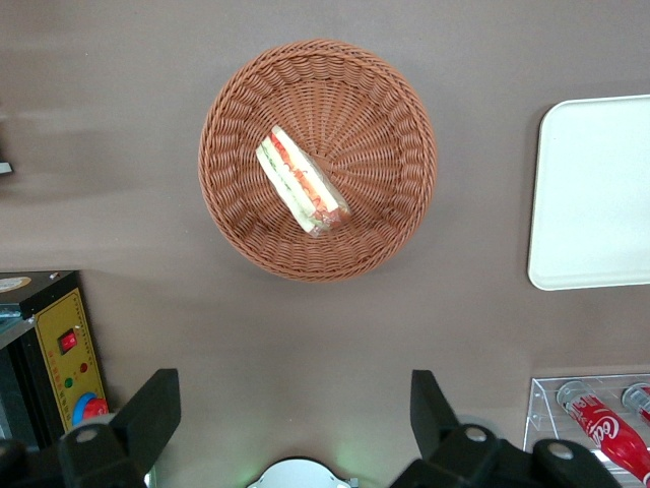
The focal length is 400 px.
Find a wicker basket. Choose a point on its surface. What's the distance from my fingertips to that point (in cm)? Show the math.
Where the fingertips would meet: at (298, 375), depth ~ 16.3 cm
Wicker basket: at (346, 107), depth ~ 50.0 cm
Forward = object depth - fingertip depth = 50.0 - 16.3 = 33.7 cm
Right of the fingertips ~ 3.6 cm
Down from the fingertips ~ -23.3 cm
Total distance = sqrt(forward**2 + right**2 + down**2) = sqrt(33.7**2 + 3.6**2 + (-23.3)**2) = 41.1 cm
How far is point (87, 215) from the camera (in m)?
0.558
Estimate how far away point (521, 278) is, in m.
0.586
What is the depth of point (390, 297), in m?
0.595
